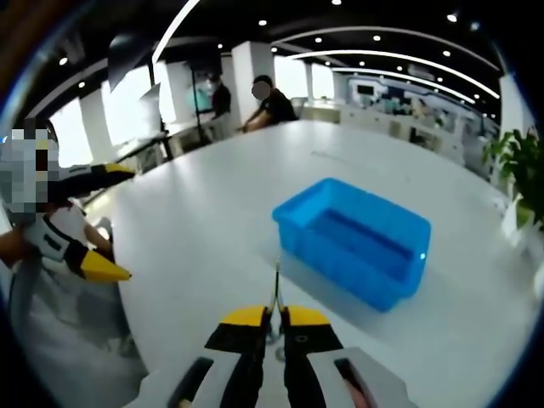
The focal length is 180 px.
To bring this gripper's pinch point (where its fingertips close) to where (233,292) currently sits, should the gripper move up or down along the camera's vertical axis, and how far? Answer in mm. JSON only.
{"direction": "down", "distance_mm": 22}

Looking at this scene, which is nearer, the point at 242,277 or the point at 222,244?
the point at 242,277

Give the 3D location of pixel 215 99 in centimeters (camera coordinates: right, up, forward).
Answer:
(-76.0, 152.4, 189.4)

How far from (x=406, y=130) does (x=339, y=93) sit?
8.380 feet

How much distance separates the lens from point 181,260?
0.225 metres

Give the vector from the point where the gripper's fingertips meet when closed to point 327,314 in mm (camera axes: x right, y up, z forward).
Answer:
(49, -36, 31)

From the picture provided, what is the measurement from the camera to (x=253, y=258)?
0.223 m

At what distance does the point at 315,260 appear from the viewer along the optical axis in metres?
0.187

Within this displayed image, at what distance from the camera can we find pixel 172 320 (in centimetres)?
15.4

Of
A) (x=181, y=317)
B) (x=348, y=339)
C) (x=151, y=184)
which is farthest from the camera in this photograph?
(x=151, y=184)

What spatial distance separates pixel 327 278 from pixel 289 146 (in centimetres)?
50.2

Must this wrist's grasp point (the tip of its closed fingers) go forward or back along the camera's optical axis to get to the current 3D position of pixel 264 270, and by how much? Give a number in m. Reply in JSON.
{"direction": "forward", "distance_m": 0.082}

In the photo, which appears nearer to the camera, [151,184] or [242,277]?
[242,277]

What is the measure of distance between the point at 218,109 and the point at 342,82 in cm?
433.0

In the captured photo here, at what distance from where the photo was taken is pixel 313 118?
2.965 meters

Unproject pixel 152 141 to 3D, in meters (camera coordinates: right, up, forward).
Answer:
(-0.490, 0.305, 0.560)

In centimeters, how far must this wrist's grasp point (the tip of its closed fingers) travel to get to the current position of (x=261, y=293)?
6.3

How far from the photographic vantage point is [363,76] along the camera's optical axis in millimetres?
3465

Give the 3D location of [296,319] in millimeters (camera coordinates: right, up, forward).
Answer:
(11, -52, 81)

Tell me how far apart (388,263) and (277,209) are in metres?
0.156

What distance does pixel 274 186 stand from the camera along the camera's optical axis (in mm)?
365

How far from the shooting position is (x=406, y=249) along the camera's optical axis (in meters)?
0.196

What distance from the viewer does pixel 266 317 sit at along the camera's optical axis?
8.5 centimetres

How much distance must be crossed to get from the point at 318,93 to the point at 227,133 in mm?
4068

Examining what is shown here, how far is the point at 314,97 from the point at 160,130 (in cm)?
549.4

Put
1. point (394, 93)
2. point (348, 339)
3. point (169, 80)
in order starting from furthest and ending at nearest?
1. point (394, 93)
2. point (169, 80)
3. point (348, 339)

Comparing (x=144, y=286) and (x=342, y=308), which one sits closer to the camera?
(x=342, y=308)
